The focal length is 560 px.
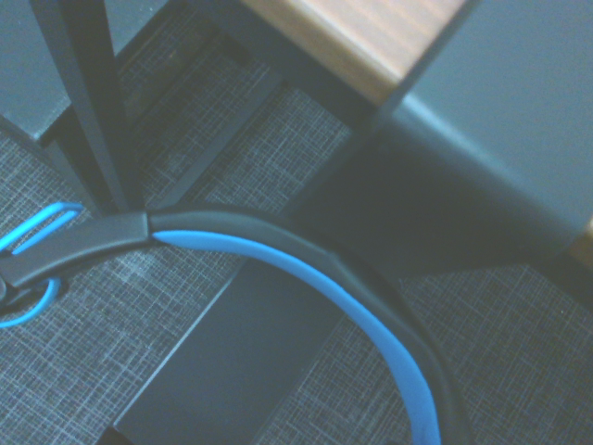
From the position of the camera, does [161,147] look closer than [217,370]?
No

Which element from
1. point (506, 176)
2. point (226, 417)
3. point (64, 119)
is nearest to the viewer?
point (506, 176)

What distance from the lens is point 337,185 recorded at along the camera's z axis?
0.12 meters

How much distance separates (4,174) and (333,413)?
57.2 cm

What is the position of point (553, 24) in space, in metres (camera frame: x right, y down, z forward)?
(0.041, -0.031, 0.091)

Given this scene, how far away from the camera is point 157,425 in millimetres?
166

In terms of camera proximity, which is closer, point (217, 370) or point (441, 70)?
point (441, 70)

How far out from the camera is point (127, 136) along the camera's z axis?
332 mm

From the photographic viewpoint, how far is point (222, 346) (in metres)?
0.17

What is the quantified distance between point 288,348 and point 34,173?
721 mm

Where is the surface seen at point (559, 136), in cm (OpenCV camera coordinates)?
(4.0, -1.2, 8.7)

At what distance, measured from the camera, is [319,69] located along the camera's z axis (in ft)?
0.36

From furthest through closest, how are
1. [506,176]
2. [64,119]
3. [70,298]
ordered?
[70,298] > [64,119] > [506,176]

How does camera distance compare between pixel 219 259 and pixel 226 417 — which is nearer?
pixel 226 417

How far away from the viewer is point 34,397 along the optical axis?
757 millimetres

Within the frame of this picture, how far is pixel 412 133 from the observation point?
88 millimetres

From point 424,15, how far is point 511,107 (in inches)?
1.01

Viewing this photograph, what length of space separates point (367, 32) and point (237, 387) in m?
0.12

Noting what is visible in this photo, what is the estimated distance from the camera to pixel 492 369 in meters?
0.82

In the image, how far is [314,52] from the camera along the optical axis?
107mm

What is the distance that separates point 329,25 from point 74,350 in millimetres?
776

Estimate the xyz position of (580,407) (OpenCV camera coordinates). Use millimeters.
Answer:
(411, 277, 826)

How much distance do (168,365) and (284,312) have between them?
3.8 cm
